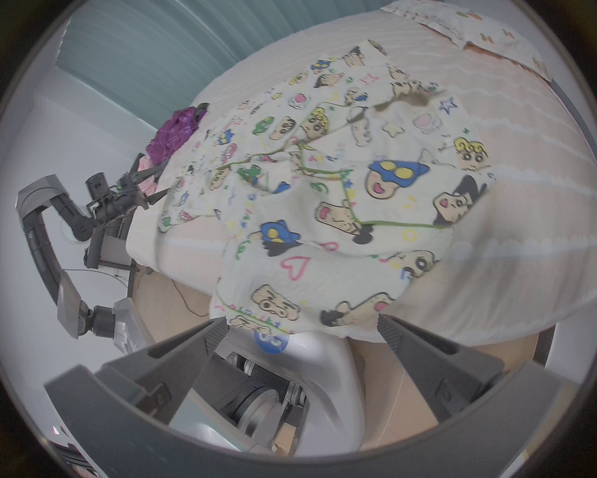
viewer distance to the spot at x=421, y=161 (m): 0.114
the spot at x=412, y=237 z-depth (m): 0.116
depth of the spot at x=281, y=355 (m): 0.300
which farther the spot at x=178, y=219 or the spot at x=359, y=255: spot at x=178, y=219
estimated depth of the spot at x=395, y=140 (m): 0.129
true distance the spot at x=281, y=355 to the spot at x=178, y=219 (m): 0.366
the spot at x=266, y=108 camera distance (m): 0.273
